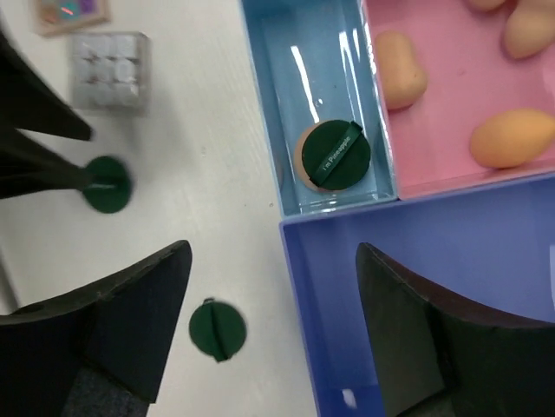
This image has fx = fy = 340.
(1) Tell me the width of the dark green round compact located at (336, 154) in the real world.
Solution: 0.057 metres
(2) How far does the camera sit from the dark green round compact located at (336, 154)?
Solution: 0.253 metres, roughly.
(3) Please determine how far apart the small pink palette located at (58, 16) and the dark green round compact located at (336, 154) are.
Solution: It comes to 0.282 metres.
